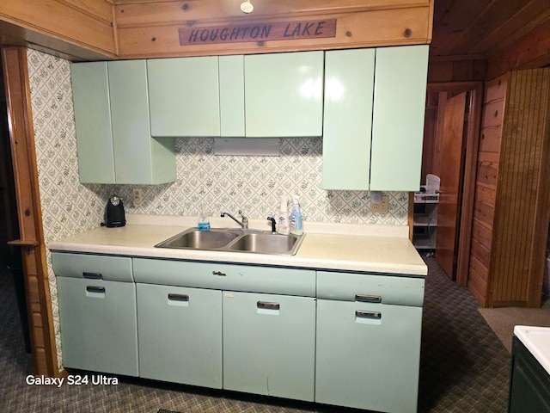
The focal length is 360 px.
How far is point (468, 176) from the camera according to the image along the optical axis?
3.60 m

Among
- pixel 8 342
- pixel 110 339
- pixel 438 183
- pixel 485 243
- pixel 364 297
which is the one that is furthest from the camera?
pixel 438 183

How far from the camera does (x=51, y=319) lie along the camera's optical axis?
7.19 ft

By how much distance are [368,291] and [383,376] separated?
0.47 m

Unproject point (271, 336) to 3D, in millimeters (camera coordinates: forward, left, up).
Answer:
(1963, 16, -711)

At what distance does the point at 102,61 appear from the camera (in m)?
2.25

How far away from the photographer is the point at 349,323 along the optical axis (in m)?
1.86

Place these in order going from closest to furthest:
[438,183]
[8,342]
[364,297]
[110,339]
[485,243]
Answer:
[364,297] < [110,339] < [8,342] < [485,243] < [438,183]

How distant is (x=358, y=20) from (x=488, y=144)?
207cm

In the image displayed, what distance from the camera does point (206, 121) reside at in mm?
2178

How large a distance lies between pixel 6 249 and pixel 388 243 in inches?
177

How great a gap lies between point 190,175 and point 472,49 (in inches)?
106

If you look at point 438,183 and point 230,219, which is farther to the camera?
point 438,183

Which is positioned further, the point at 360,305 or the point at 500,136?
the point at 500,136

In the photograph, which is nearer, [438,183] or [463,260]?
[463,260]

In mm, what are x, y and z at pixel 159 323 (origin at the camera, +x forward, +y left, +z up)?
(2100, 675, -680)

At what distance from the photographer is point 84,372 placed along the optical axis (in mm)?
2324

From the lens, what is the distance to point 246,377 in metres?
2.04

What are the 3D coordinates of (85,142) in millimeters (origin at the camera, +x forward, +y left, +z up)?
(2355, 1242, 420)

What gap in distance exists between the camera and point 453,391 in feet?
7.06

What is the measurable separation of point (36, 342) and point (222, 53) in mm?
2073

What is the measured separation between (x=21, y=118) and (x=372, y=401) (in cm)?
245

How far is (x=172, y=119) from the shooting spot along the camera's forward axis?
222 cm
